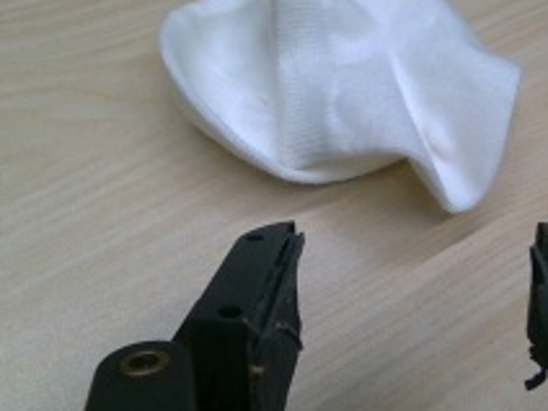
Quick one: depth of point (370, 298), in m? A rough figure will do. 0.14 m
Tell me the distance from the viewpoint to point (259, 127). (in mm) 155 mm
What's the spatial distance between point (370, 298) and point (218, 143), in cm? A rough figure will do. 6 cm
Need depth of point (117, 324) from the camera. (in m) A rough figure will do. 0.14 m
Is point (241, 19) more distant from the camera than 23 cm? Nope
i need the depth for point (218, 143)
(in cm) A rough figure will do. 17 cm
